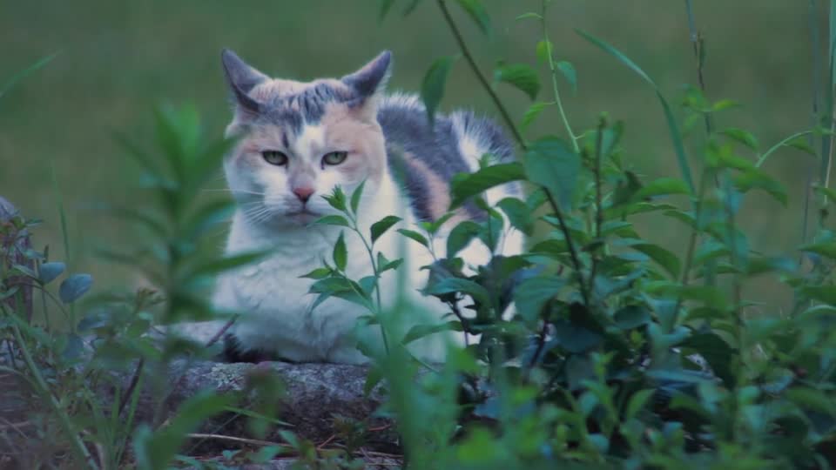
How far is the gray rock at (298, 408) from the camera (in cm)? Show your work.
Edges: (163, 399), (391, 423)
Real size ~ 15.8 cm
Apparent size = sqrt((391 - 163)**2 + (423 - 399)**2) = 229 px
Focal length ~ 9810 px
Distance from the camera = focal length * real size / apparent size = 9810 * 15.8 / 229 = 676.8 cm
